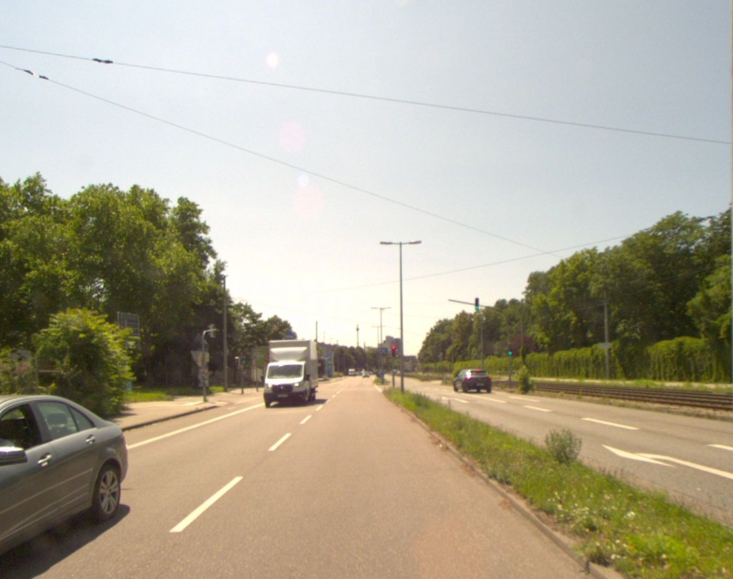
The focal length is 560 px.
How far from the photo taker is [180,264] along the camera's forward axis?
51.5m

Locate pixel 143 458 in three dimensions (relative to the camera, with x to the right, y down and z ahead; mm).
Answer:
(-4743, 3574, 11284)

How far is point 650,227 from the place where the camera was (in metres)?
52.2

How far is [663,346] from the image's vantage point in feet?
136

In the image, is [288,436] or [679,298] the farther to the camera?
[679,298]

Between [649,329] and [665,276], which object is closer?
[649,329]

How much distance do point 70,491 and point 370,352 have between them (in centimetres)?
6062

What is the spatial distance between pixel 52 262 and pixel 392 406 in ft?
124

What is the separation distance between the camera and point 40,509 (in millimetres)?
4540

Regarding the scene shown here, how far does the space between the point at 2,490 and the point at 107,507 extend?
1.85 metres

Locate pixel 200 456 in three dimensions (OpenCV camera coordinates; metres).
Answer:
(-3.55, 3.54, 11.32)

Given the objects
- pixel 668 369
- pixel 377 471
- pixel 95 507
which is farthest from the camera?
pixel 668 369

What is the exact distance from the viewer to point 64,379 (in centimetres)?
1756

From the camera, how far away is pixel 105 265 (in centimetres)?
4817

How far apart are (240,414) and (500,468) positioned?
17346 millimetres

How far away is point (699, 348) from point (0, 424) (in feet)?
134

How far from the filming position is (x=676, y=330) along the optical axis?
1889 inches

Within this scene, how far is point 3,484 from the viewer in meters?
4.01

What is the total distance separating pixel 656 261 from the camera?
5002 cm

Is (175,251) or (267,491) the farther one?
(175,251)

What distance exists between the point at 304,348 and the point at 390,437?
16.1m

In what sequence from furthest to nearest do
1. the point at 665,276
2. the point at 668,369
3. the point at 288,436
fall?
the point at 665,276
the point at 668,369
the point at 288,436

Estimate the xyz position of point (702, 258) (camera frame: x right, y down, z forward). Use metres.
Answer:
(26.68, -2.15, 46.13)
